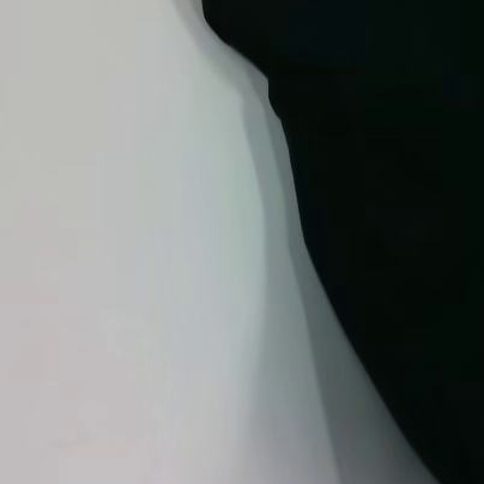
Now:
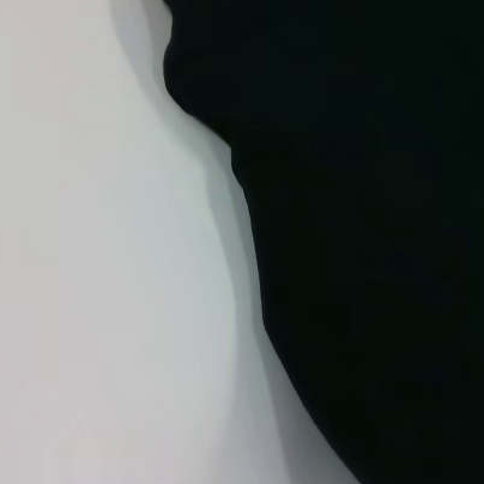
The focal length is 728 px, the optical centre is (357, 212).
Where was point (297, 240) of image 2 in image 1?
[333, 169]
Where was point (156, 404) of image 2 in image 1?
[195, 318]
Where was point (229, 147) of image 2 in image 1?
[266, 79]
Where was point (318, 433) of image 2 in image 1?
[351, 356]
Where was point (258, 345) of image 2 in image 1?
[293, 269]
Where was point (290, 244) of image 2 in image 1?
[326, 174]
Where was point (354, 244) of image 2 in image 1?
[388, 177]
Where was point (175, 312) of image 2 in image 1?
[213, 233]
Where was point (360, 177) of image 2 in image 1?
[395, 112]
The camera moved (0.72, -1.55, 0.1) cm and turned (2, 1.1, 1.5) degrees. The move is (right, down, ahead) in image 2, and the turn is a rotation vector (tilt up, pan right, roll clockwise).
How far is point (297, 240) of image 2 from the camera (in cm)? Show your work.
In image 1: (333, 169)
Lens distortion: small
With the camera's turn undone = (333, 169) rotated by (-2, -1.1, -1.5) degrees = (318, 195)
Parallax in y = 195 − 240 = -45 px
Pixels from centre = 195 − 212 = -17 px
Depth = (focal length × move down − pixels from centre × move ahead) ÷ parallax = (728 × (-1.55) − (-17) × 0.1) ÷ (-45) = (-1128.4 − (-1.7)) ÷ (-45) = -1126.7 ÷ (-45) = 25.0 cm
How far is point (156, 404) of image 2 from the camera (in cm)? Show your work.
In image 1: (195, 318)
Lens distortion: small
With the camera's turn undone = (195, 318) rotated by (-2, -1.1, -1.5) degrees = (182, 349)
Parallax in y = 349 − 404 = -55 px
Pixels from centre = 349 − 212 = 137 px
Depth = (focal length × move down − pixels from centre × move ahead) ÷ parallax = (728 × (-1.55) − 137 × 0.1) ÷ (-55) = (-1128.4 − 13.7) ÷ (-55) = -1142.1 ÷ (-55) = 20.8 cm
